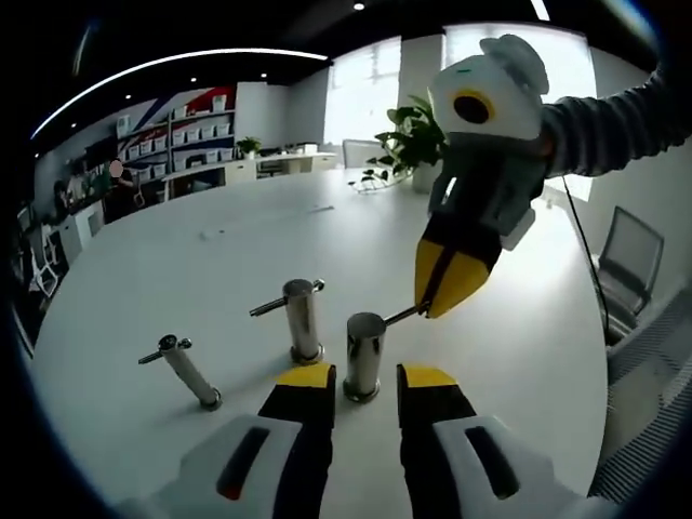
**Question:** Depth to point (205, 228), please.
**Answer:** By my estimate, point (205, 228) is 38.3 cm from the camera.

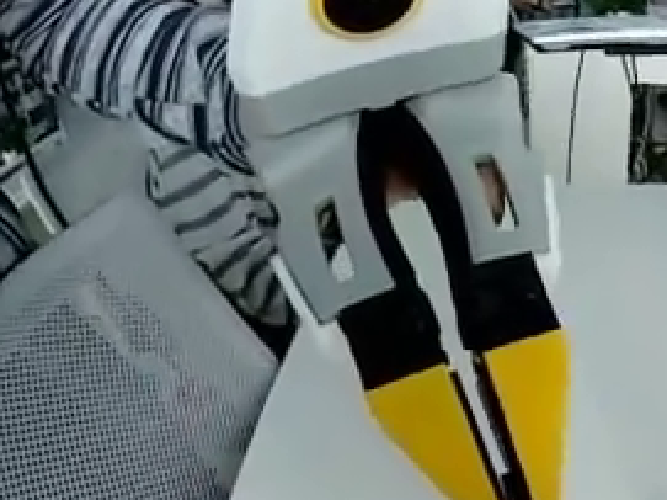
**Question:** Depth to point (584, 129), please.
**Answer:** By my estimate, point (584, 129) is 184.0 cm from the camera.

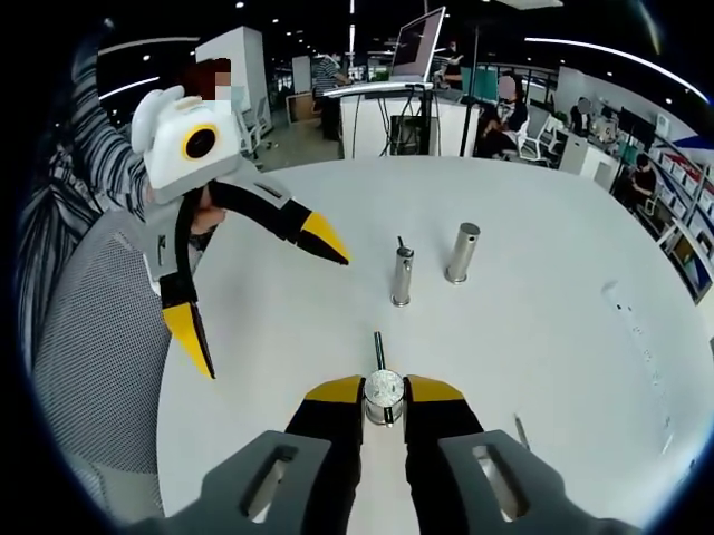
**Question:** Depth to point (531, 214), please.
**Answer:** By my estimate, point (531, 214) is 33.7 cm from the camera.

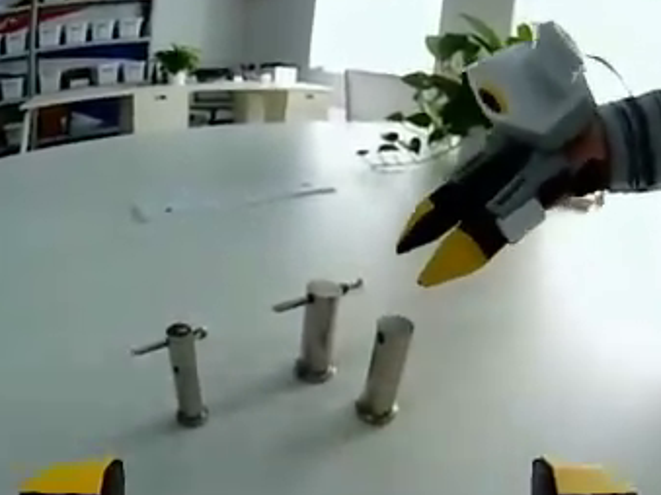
**Question:** Depth to point (624, 117), please.
**Answer:** By my estimate, point (624, 117) is 22.4 cm from the camera.

